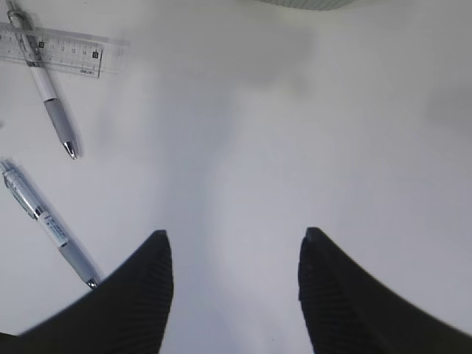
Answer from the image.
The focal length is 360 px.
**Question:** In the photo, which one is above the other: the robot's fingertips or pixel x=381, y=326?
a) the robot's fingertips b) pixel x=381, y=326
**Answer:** a

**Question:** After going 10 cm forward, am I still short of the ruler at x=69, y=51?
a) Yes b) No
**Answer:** a

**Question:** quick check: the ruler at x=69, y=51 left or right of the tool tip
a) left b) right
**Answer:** a

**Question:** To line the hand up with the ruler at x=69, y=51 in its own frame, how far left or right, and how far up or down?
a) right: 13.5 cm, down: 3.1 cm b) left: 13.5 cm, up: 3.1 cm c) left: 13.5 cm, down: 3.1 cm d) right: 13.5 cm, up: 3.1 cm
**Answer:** b

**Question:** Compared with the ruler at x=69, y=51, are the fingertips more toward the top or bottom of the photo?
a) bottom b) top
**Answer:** a

